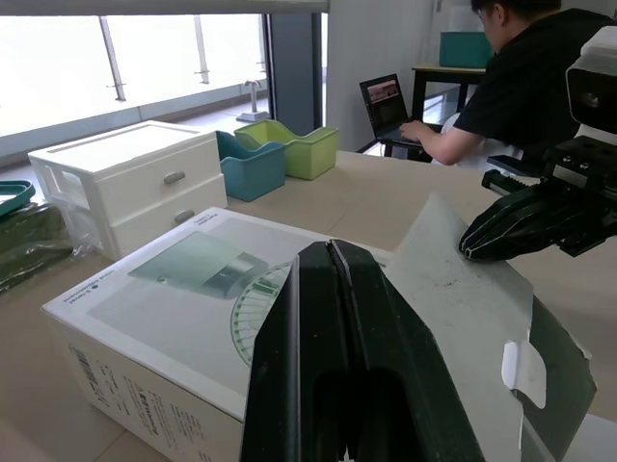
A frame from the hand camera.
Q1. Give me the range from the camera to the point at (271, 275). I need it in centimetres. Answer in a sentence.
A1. The photo places the point at (271, 275) at a depth of 23.4 cm.

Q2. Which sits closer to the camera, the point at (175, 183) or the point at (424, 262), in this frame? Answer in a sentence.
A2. In this photo, of the point at (175, 183) and the point at (424, 262), the one closer to the camera is the point at (424, 262).

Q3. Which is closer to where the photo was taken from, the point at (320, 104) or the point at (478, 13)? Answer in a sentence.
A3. Depth-wise, of the point at (320, 104) and the point at (478, 13), the nearer is the point at (478, 13).

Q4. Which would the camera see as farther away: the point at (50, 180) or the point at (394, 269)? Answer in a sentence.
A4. Of the pair the point at (50, 180) and the point at (394, 269), the one farther out is the point at (50, 180).

